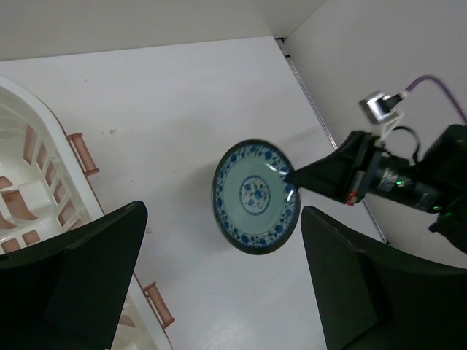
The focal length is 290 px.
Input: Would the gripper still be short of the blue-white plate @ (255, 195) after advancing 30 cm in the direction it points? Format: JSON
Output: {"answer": false}
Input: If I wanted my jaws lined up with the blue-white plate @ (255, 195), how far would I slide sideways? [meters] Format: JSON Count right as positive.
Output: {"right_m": 0.035}
